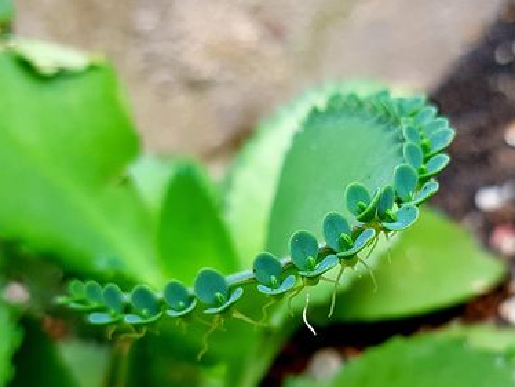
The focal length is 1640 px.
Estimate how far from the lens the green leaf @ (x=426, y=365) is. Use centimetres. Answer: Approximately 33.3 centimetres.
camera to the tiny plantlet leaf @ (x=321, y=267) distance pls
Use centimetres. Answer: Looks like 26.4 centimetres.
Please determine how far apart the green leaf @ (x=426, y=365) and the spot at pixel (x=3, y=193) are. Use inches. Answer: About 3.7 inches.
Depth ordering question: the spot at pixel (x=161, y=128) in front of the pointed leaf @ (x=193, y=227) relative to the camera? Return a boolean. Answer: False
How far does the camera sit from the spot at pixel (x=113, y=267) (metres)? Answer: Approximately 0.349 metres.
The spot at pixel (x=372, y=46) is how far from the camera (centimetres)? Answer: It's 46.0 centimetres away.
